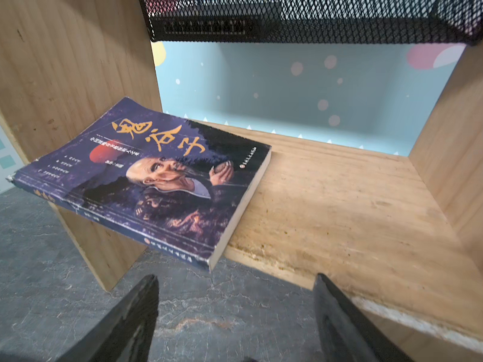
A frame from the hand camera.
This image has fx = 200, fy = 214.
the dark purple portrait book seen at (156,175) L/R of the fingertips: left
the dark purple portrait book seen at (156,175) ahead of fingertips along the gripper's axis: 4.2 in
